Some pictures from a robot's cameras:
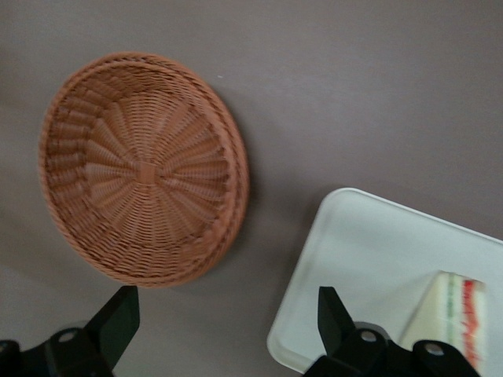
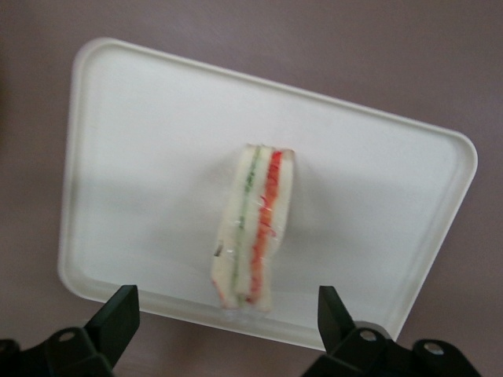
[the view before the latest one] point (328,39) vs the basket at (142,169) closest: Point (328,39)
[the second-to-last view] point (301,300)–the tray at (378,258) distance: 0.116 m
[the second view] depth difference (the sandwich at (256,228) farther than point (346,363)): 0.171 m
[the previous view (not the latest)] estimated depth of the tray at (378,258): 0.379 m
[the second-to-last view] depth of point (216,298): 0.440 m
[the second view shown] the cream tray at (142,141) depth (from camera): 0.296 m
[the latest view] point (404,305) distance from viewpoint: 0.339 m
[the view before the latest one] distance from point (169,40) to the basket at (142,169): 0.173 m
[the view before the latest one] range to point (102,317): 0.117 m
